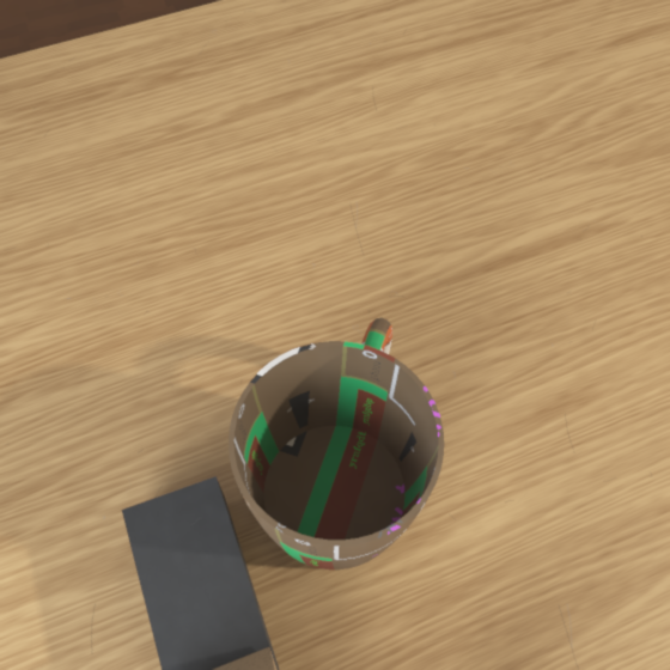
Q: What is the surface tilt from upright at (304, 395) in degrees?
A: 5°.
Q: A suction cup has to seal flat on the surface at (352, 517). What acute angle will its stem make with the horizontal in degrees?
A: 90°.
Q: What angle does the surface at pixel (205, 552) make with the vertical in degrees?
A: 90°.
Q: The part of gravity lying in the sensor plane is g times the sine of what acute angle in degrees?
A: 28°.
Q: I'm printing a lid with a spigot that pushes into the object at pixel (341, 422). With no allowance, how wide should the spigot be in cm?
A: 7.6 centimeters.
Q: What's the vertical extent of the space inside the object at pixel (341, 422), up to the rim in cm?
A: 7.3 centimeters.
